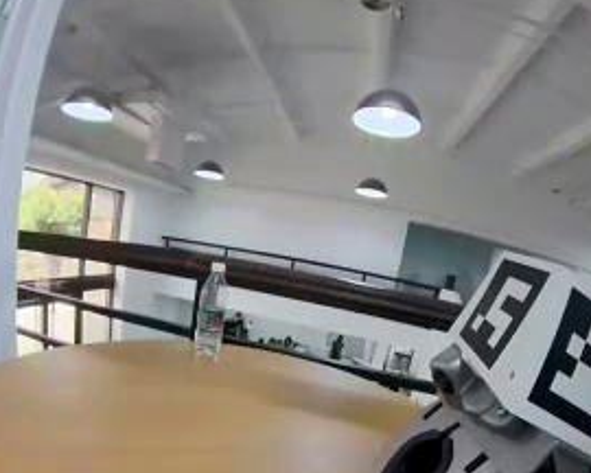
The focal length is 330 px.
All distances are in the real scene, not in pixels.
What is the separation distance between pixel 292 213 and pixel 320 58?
9.107 feet

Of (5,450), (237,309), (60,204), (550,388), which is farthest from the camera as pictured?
(237,309)

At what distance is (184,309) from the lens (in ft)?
19.047

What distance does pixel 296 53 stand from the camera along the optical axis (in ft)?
13.297

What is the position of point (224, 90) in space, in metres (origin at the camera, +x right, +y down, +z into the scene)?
(-0.993, -2.156, 4.821)

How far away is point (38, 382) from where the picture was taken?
43.4cm

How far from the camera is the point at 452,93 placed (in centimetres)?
444.4

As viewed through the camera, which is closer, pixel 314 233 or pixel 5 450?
pixel 5 450

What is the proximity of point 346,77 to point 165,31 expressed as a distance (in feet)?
7.526

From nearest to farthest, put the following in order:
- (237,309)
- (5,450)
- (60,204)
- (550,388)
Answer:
(550,388)
(5,450)
(60,204)
(237,309)

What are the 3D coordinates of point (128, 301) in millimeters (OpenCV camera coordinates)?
(-3099, 1082, 5589)

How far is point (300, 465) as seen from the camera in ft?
1.225

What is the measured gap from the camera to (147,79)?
4251 millimetres

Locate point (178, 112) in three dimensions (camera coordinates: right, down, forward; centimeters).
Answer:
(-143.2, -161.1, 410.8)

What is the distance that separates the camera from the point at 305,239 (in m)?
6.134

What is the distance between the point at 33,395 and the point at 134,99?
3.970 meters

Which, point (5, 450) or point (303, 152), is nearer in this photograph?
point (5, 450)

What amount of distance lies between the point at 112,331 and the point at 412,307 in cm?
534.7

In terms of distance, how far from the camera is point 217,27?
3.516 m

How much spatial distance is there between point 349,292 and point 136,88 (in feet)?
15.556

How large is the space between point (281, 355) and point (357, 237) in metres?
5.385

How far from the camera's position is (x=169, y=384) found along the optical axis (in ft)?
1.785

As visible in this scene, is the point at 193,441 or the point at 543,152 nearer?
the point at 193,441
